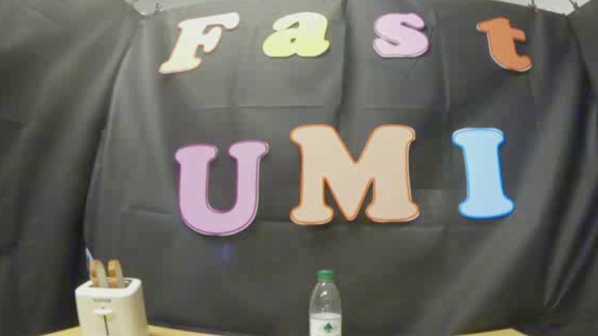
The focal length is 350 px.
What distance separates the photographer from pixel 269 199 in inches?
37.09

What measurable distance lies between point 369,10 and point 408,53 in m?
0.237

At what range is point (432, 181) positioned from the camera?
2.813 ft

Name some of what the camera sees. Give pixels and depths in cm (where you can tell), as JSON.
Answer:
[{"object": "water bottle", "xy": [325, 319]}, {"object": "white toaster", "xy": [112, 319], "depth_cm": 55.7}]

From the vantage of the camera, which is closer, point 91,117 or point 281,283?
point 281,283

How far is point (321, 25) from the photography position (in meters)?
1.037

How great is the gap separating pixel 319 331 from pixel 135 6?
1649mm

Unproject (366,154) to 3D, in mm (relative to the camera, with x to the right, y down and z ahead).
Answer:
(176, -42, 909)

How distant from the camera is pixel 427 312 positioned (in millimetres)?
789

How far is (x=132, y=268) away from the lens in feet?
3.292

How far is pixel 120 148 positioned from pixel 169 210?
0.339 meters

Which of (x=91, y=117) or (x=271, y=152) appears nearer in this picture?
(x=271, y=152)

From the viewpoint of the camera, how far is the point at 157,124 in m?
1.085

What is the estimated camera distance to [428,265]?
2.669 ft

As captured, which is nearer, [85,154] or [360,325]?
[360,325]

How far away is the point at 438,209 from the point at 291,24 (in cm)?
81.1

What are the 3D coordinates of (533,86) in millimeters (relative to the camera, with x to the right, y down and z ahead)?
(683, -315, 850)

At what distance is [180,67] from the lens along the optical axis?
1.121 m
